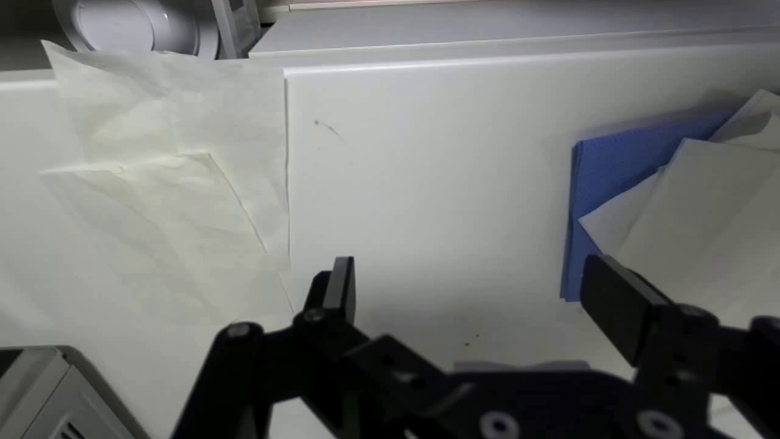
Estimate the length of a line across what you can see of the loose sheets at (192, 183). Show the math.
True size ~ 19.2 cm
Opposite edges: (46, 182), (286, 184)
Size in the image = sqrt((286 - 46)**2 + (184 - 182)**2) = 240 px
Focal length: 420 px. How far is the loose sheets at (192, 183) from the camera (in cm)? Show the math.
Distance from the camera = focal length * true size / size in the image = 420 * 19.2 / 240 = 33.6 cm
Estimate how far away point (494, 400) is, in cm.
7.6
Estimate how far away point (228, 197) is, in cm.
34.3
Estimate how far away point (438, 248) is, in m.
0.38
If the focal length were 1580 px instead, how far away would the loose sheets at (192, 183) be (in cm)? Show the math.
Distance from the camera = focal length * true size / size in the image = 1580 * 19.2 / 240 = 126.4 cm
